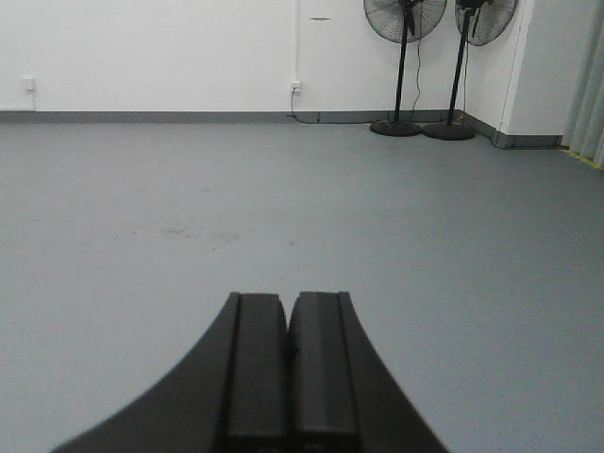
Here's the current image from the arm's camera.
how far is the spot at <333, 71> from the spot at <479, 140> in real life
Give it in m. Digits only. Answer: 1.20
how far is the spot at <61, 132> from the spot at <412, 202> in real life
Give it in m. Digits only. Answer: 2.54
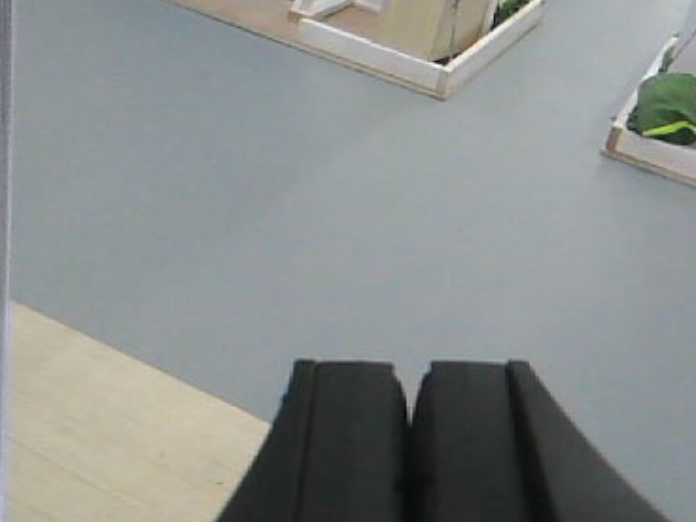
how far is the spot at <687, 263> from the spot at <428, 326> in real life
Give it in m. Digits only. Answer: 0.78
how far is the spot at <664, 216> from the spot at <139, 186> in real life
Give it in m. Digits only. Answer: 1.33
